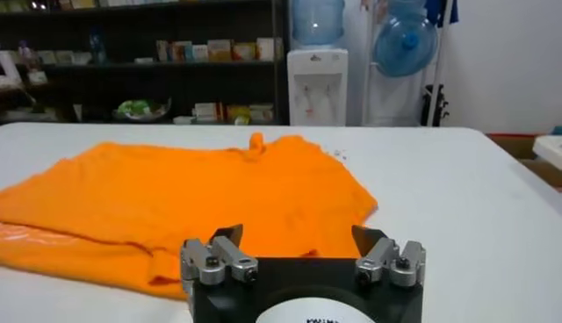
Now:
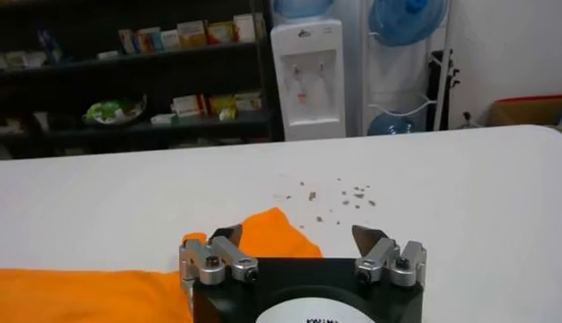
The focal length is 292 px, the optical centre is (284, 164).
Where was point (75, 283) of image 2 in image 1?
[151, 181]
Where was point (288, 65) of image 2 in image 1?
[299, 83]
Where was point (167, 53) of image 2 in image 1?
[195, 63]
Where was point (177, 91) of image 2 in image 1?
[199, 98]
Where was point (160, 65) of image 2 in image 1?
[187, 73]
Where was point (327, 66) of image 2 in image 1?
[333, 87]
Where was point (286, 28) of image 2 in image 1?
[301, 52]
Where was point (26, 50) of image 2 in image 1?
[74, 50]
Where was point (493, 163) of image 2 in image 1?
[430, 145]
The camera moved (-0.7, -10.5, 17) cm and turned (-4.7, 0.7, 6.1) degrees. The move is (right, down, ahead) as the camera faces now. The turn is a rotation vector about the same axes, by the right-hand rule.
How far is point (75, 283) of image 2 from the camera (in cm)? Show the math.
In image 1: (151, 181)
Lens distortion: small
With the camera's turn undone = (151, 181) rotated by (4.7, -0.7, -6.1) degrees = (148, 171)
Disparity in y = 171 - 283 = -112 px
Pixels from centre = 171 - 164 = 7 px
Depth = (focal length * move down - pixels from centre * move ahead) / disparity = (292 * (-10.5) - 7 * 17) / (-112) = (-3066 - 119) / (-112) = -3185 / (-112) = 28.4 cm
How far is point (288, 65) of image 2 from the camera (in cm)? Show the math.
In image 1: (299, 83)
Lens distortion: small
With the camera's turn undone = (299, 83) rotated by (4.7, -0.7, -6.1) degrees = (286, 56)
Disparity in y = 56 - 65 = -9 px, too small to triangulate
Depth ≈ 124.0 cm
